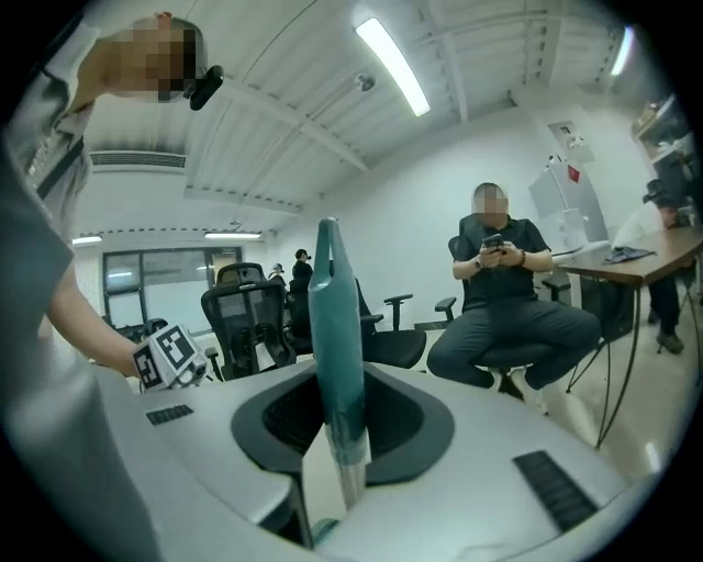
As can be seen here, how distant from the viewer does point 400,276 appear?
2.40 meters

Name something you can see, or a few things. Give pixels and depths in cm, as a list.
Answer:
- dark teal grip (335,330): 7.0 cm

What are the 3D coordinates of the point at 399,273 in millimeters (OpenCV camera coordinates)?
(796, -52, 2405)

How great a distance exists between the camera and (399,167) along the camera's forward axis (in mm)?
2194

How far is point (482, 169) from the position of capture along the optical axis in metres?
1.52

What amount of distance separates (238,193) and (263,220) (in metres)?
1.18

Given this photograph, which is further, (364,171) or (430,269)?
(364,171)

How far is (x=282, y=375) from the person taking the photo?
77mm

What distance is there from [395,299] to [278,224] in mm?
3898

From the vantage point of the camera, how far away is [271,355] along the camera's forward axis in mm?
925

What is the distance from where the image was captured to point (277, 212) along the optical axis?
3.15 m

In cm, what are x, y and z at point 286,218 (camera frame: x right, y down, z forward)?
(-151.8, -148.3, 393.5)

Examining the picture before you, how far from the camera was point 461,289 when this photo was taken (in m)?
1.89

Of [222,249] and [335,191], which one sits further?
[222,249]

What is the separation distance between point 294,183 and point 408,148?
2.02m

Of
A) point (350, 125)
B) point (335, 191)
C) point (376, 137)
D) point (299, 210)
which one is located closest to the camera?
point (350, 125)

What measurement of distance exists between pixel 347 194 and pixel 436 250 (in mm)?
1822

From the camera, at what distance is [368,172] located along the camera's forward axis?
99.25 inches
